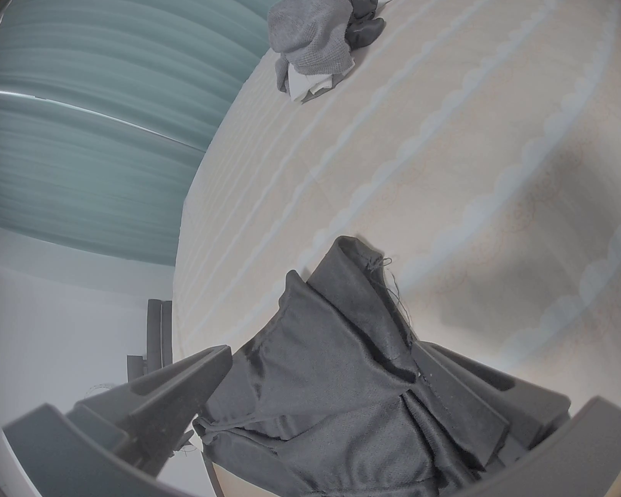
Q1. I want to know how far the surface at (419,179) is from the surface at (362,260).
A1. 76mm

Q2. I want to know how far the surface at (414,163) is from the surface at (327,137).
A2. 124mm

Q3. I want to know how far the surface at (266,86) is from the surface at (409,156).
A3. 583mm

Q4. How far is the surface at (327,137) from where the picture was taken?
A4. 223mm

Q5. If I'm looking through this camera, how far away is the surface at (419,179)?
A5. 134mm

Q6. depth from camera for the surface at (254,425)
A6. 219mm

